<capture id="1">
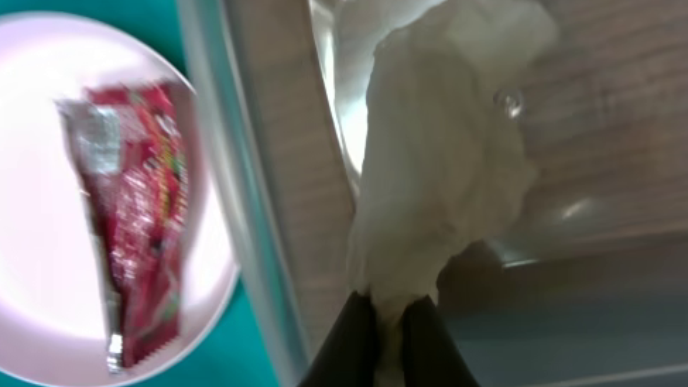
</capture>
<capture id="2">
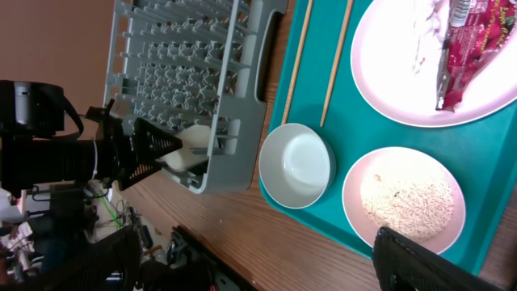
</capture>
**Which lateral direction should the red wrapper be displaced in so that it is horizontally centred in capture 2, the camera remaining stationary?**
left

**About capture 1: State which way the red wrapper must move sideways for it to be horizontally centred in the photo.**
right

